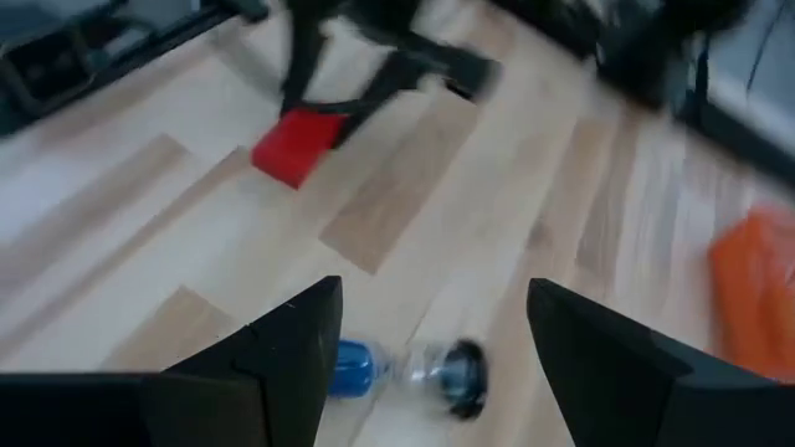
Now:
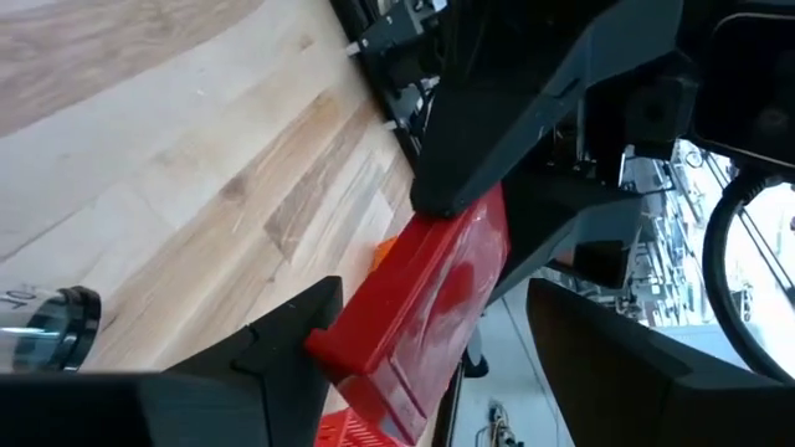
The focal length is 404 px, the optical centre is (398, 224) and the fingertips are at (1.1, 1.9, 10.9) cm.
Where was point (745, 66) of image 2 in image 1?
out of view
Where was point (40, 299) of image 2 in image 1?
[444, 351]
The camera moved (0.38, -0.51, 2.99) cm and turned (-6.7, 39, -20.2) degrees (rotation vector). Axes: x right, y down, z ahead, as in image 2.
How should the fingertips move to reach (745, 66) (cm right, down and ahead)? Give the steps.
Match in image 1: out of view, so can't triangulate
Estimated depth ≈ 12.2 cm
Right of the camera = (x − centre x) × depth / focal length = (745 − 398) × 12.2 / 404 = 10.5 cm
Down from the camera = (y − centre y) × depth / focal length = (66 − 224) × 12.2 / 404 = -4.8 cm
From the fingertips = (right, down, depth) − fingertips = (10.5, -4.8, 12.2) − (1.1, 1.9, 10.9) = (9.4, -6.7, 1.3) cm
Between the fingers? no
